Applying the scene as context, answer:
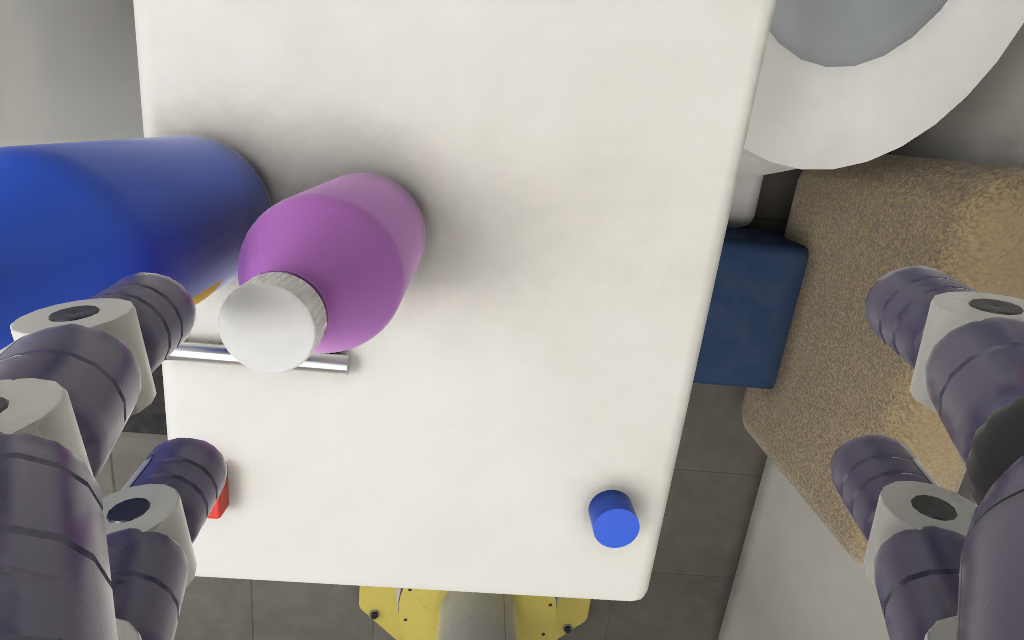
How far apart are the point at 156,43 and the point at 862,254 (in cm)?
93.7

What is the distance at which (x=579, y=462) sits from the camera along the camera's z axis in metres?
0.478

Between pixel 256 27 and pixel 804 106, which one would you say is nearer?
pixel 256 27

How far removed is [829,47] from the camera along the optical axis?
0.673 metres

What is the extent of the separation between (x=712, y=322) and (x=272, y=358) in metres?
0.991

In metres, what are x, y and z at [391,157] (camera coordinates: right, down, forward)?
(-0.079, -0.107, 0.399)

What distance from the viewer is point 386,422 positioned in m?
0.460

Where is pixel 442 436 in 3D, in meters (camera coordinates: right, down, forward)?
(-0.053, 0.089, 0.466)

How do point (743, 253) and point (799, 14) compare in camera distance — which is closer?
point (799, 14)

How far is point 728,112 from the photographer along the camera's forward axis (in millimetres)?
399

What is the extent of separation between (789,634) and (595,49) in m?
1.331

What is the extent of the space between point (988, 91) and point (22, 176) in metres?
1.140

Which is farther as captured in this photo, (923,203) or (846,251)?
(846,251)

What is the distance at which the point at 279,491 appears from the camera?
476mm

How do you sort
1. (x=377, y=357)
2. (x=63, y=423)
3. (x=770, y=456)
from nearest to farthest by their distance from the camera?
(x=63, y=423) → (x=377, y=357) → (x=770, y=456)

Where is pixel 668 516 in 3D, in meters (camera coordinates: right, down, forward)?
(0.380, 0.477, 1.479)

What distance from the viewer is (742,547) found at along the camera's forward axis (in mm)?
1516

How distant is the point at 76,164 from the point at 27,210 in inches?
1.25

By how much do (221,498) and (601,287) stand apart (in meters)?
0.324

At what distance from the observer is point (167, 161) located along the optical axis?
30.6cm

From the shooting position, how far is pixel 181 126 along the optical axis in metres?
0.388

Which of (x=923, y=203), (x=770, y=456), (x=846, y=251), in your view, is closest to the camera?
(x=923, y=203)

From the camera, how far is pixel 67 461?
0.321 feet
